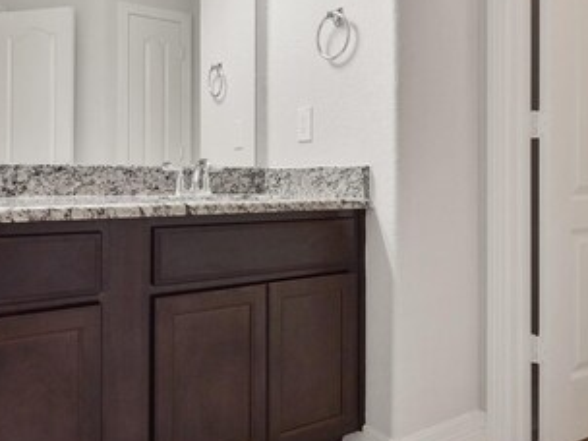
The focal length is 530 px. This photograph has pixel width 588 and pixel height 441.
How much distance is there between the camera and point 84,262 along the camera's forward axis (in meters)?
1.14

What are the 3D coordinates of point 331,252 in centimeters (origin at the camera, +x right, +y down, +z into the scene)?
(10, 9, 164)

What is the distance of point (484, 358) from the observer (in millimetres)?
1874

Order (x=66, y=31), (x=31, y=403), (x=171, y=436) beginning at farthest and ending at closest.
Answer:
(x=66, y=31), (x=171, y=436), (x=31, y=403)

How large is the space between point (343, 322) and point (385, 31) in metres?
0.89

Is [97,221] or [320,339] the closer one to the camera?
[97,221]

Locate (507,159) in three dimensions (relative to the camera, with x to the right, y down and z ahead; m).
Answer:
(0.67, -0.20, 1.76)

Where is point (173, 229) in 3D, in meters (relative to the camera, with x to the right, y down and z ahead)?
(-0.31, 0.02, 1.29)

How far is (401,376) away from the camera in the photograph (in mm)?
1661

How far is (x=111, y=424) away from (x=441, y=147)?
1.22 metres

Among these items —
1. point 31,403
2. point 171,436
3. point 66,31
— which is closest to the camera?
point 31,403

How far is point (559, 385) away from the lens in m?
1.91

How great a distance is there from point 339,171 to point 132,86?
781mm

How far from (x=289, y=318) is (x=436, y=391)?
1.85ft

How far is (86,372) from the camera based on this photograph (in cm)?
116

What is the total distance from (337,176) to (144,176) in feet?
2.18

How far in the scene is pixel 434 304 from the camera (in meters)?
1.74

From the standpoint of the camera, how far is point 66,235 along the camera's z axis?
1105 millimetres

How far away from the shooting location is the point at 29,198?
4.89 ft

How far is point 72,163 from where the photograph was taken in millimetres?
1625

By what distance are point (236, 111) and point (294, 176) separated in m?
0.36

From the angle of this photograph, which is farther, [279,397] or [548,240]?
[548,240]

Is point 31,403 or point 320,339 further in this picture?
point 320,339
